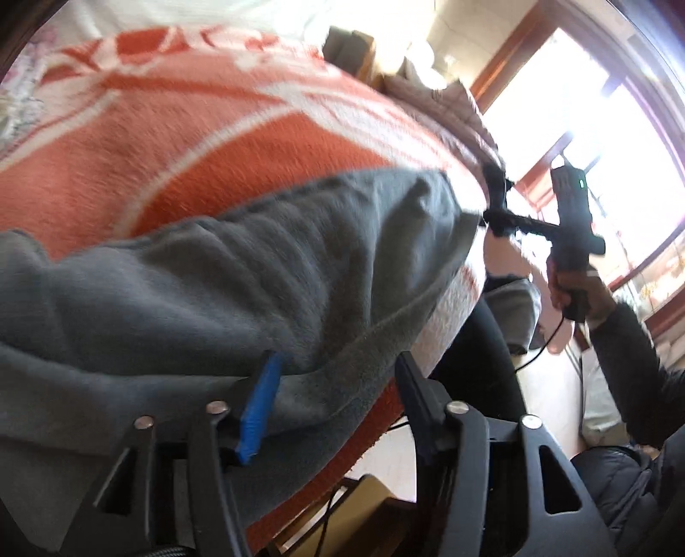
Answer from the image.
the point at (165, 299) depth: 120 mm
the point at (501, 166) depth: 972 mm
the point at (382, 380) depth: 162 mm
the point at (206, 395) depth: 110 mm
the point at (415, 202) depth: 268 mm
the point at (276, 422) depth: 120 mm
